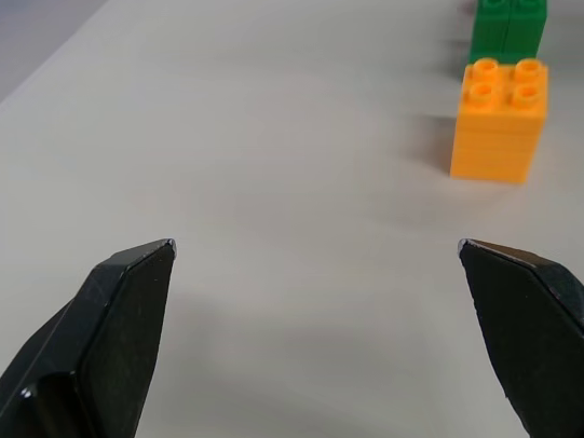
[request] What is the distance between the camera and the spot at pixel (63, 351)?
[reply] That's 2.3 in.
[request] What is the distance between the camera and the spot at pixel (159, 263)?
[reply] That's 3.6 in.
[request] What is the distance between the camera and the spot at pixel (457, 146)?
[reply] That's 7.0 in.
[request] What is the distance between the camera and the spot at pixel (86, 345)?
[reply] That's 2.4 in.
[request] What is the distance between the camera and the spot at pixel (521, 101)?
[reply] That's 6.3 in.
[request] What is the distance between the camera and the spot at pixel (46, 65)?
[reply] That's 12.5 in.
